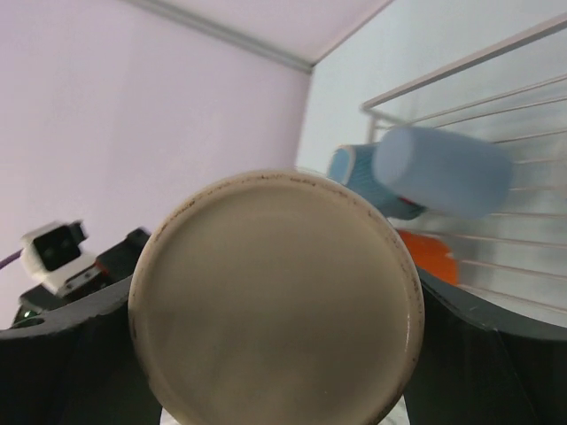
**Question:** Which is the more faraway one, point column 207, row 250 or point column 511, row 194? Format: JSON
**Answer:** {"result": "point column 511, row 194"}

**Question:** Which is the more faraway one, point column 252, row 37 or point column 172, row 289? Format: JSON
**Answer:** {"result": "point column 252, row 37"}

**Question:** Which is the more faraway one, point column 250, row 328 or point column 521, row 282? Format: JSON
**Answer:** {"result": "point column 521, row 282"}

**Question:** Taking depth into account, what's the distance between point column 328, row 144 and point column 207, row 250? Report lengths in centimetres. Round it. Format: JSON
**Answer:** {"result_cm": 69}

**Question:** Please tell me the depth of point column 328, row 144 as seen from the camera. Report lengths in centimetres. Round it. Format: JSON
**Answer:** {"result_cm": 75}

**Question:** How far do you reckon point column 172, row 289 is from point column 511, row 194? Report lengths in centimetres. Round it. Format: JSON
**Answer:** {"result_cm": 37}

